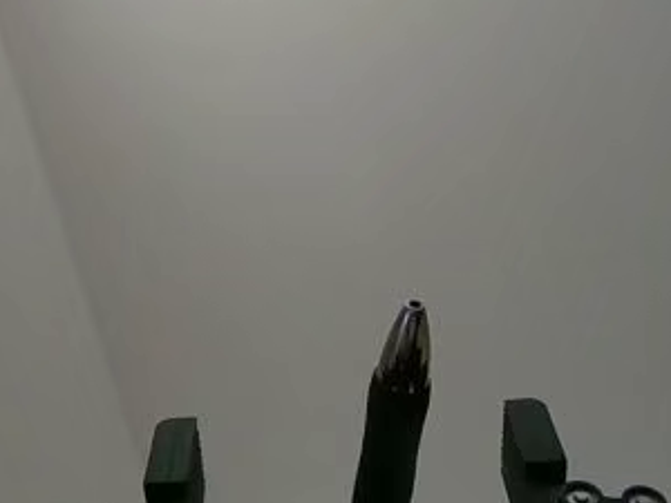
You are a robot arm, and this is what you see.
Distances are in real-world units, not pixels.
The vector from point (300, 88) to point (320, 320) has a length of 19.6 centimetres.
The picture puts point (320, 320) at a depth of 73.9 centimetres.
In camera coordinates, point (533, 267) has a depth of 58.4 centimetres.
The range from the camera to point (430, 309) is 65.6 centimetres.
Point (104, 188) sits 89.2 centimetres from the camera.
